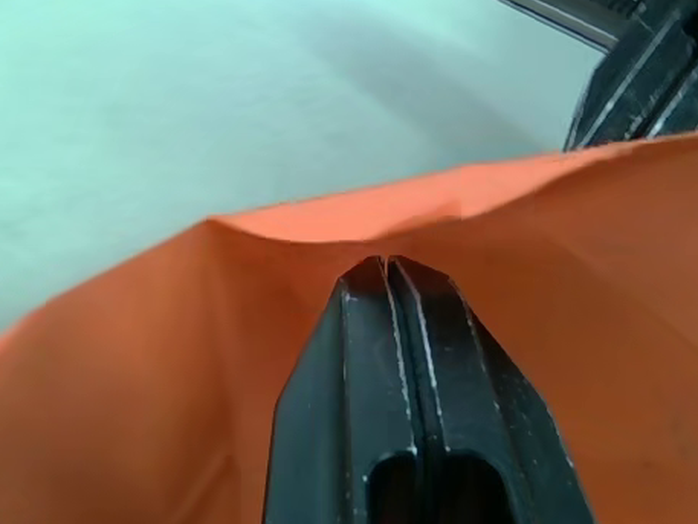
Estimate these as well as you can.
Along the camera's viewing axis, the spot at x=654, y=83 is 10.8 centimetres out.
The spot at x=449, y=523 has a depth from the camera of 6.1 centimetres.
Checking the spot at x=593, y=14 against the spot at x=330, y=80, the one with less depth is the spot at x=593, y=14.
